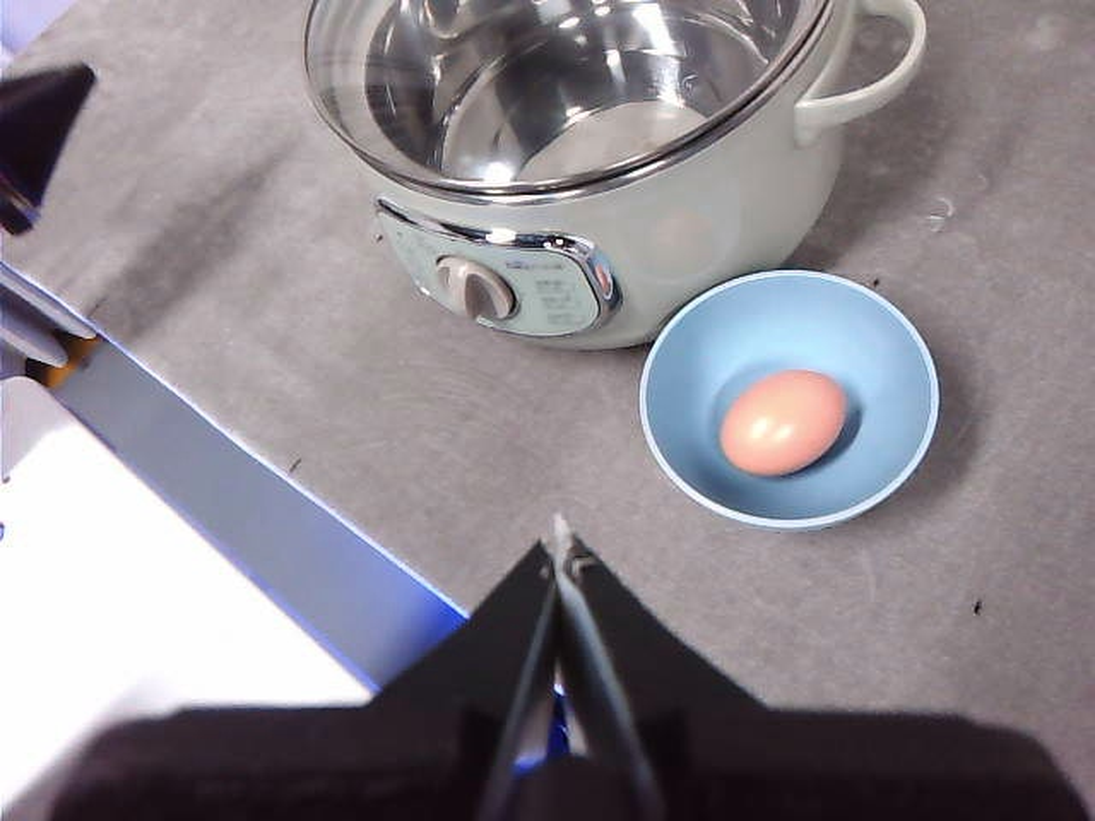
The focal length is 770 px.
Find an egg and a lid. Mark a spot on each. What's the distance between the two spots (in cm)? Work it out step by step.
Egg: pixel (781, 426), depth ≈ 34.0 cm
Lid: pixel (462, 94), depth ≈ 42.8 cm
Gap in the image plane ≈ 23.6 cm
Depth gap = 42.8 - 34.0 = 8.8 cm
Total distance = sqrt(gap in the image plane^2 + depth gap^2) = sqrt(23.6^2 + 8.8^2) = 25.2 cm
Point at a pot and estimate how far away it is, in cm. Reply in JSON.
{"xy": [584, 175], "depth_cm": 29.1}
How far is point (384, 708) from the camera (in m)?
0.058
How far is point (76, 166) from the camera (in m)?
0.613
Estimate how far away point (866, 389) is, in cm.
35.7
